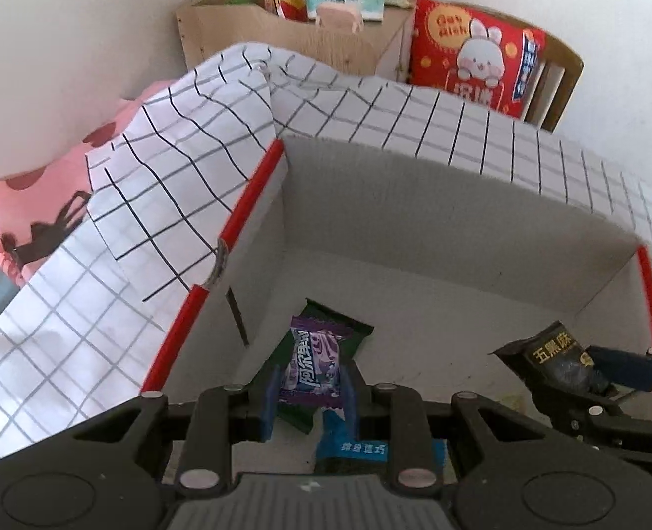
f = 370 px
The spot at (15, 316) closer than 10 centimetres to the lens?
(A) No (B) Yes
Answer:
A
